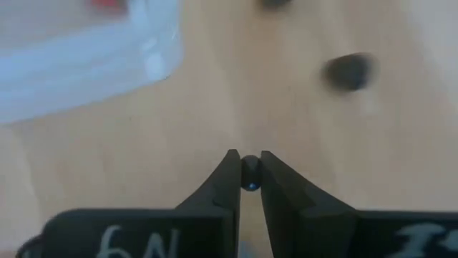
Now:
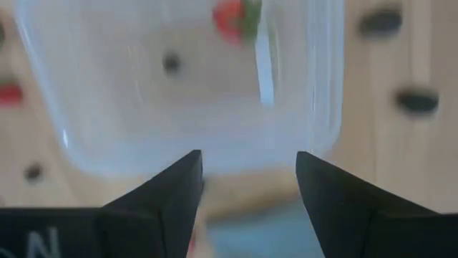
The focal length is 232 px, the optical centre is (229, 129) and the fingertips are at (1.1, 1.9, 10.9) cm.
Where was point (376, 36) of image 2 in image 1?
[281, 11]
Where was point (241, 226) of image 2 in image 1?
out of view
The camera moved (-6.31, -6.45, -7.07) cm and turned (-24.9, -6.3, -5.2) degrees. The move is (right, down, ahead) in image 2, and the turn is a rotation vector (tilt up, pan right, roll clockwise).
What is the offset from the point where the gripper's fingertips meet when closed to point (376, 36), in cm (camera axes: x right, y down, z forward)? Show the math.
Match in image 1: (281, 11)
Lens distortion: small
Corrected for the turn = (281, 11) rotated by (24.9, 6.3, 5.2) degrees = (361, -167)
Disparity in y = -167 - 36 = -203 px
Pixels from centre = -167 - 129 = -296 px
Depth = (focal length · move down - pixels from centre · move ahead) / disparity = (232 · (-6.45) - (-296) · (-7.07)) / (-203) = (-1496.4 - 2092.72) / (-203) = -3589.12 / (-203) = 17.7 cm
Right of the camera ≈ 11.4 cm
Down from the camera ≈ -7.2 cm
From the fingertips = (right, down, depth) - fingertips = (11.4, -7.2, 17.7) - (1.1, 1.9, 10.9) = (10.3, -9.1, 6.8) cm
Is that point where the fingertips would close? no
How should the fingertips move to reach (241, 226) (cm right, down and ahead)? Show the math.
Match in image 1: out of view, so can't triangulate
Depth ≈ 24.2 cm
Right of the camera = (x - centre x) · depth / focal length = (241 - 229) · 24.2 / 232 = 1.3 cm
Down from the camera = (y - centre y) · depth / focal length = (226 - 129) · 24.2 / 232 = 10.1 cm
From the fingertips = (right, down, depth) - fingertips = (1.3, 10.1, 24.2) - (1.1, 1.9, 10.9) = (0.2, 8.2, 13.3) cm
Is that point where the fingertips would close? no
